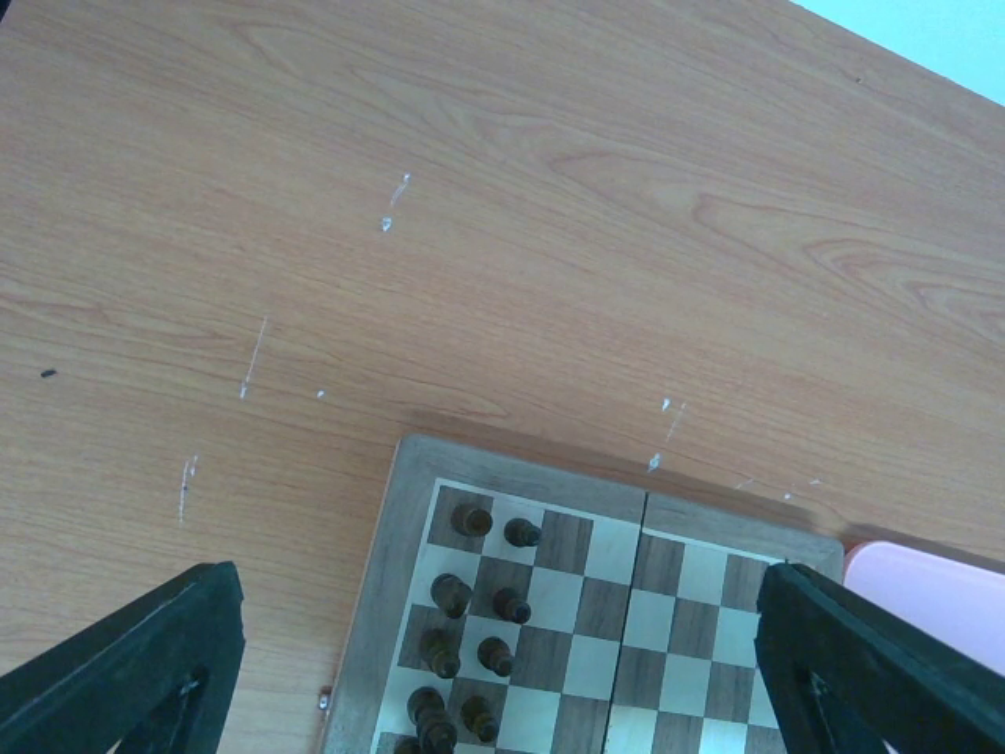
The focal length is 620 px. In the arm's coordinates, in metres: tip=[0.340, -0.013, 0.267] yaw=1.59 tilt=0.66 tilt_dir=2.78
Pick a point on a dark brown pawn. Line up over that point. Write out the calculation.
Dark brown pawn: at (493, 651)
Going straight down, the gripper lands at: (375, 524)
Offset right in the picture ≈ 0.060 m
Offset up in the picture ≈ -0.063 m
Picture right, in the arm's axes = (cos(yaw), sin(yaw)) = (cos(1.59), sin(1.59)) = (-0.019, 1.000)
Picture up, in the arm's axes = (-sin(yaw), cos(yaw)) = (-1.000, -0.019)
Move = offset right × picture right + offset up × picture up = 0.060 × (-0.019, 1.000) + (-0.063) × (-1.000, -0.019) = (0.062, 0.061) m
New position = tip + move = (0.340, -0.013) + (0.062, 0.061) = (0.402, 0.048) m
Length of the move = √(0.062² + 0.061²) = 0.087 m
Lined up already (within 0.02 m)? 0.087 ≥ 0.02, so no
